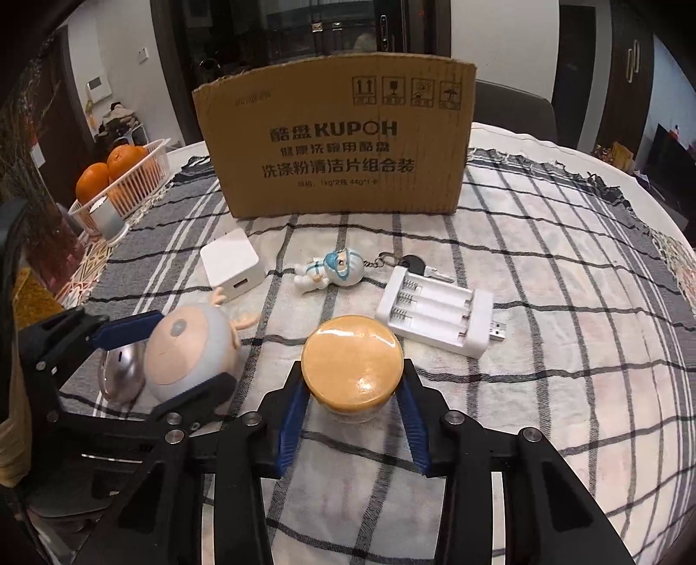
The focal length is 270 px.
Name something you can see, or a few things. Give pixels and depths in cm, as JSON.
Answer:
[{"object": "KUPOH cardboard box", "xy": [339, 148], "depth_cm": 19.4}, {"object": "orange-lidded jar", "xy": [353, 365], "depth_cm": 9.9}, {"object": "grey-and-white plaid cloth", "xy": [566, 304], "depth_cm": 17.4}]

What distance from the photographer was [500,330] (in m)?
0.165

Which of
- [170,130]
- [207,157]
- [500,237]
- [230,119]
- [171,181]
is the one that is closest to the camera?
[230,119]

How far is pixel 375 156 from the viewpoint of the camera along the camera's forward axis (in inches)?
7.81

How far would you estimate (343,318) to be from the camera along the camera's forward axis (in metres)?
0.112

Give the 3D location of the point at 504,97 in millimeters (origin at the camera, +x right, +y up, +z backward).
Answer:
(383, 507, -444)

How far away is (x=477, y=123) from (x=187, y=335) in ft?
2.104

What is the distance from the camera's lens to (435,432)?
7.3cm

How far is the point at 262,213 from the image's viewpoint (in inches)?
10.06

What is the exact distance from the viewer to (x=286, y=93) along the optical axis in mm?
154

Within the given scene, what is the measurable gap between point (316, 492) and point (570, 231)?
1.156 feet

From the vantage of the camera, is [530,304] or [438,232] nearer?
[530,304]

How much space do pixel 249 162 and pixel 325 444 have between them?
23.0 cm

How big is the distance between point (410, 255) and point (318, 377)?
5.53 inches

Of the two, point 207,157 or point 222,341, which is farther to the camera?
point 207,157

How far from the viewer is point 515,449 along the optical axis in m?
0.063

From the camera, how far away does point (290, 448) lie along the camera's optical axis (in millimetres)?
80

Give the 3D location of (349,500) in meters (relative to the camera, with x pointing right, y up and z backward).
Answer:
(-0.001, -0.108, -0.114)
